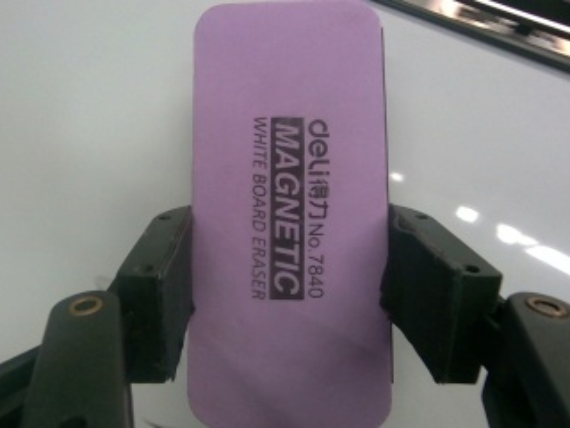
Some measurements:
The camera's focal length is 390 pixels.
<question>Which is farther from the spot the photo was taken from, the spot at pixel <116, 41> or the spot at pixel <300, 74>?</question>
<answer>the spot at pixel <116, 41></answer>
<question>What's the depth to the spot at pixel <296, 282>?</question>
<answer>9.0 centimetres</answer>
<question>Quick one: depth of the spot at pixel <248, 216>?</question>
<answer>8.9 centimetres</answer>
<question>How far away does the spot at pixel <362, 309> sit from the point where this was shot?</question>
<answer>9.1 centimetres</answer>
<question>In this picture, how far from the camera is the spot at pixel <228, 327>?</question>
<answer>9.1 centimetres</answer>
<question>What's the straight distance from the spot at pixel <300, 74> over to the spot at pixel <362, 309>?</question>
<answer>5.6 centimetres</answer>
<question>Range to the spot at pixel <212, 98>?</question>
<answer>9.0 centimetres</answer>
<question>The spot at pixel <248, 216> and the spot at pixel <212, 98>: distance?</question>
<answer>2.9 centimetres</answer>
